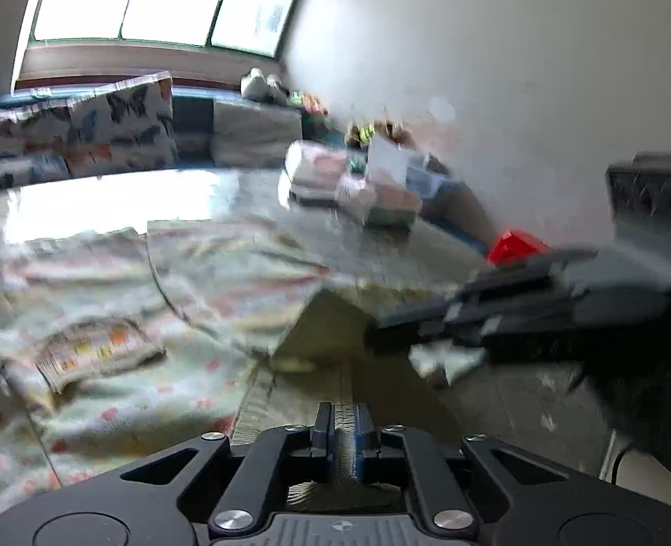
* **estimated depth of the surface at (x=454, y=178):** 1.92 m
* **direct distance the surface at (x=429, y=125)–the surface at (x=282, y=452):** 2.22 m
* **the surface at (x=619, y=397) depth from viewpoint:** 0.14 m
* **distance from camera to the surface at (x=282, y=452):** 0.09 m
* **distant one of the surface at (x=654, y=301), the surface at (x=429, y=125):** the surface at (x=429, y=125)
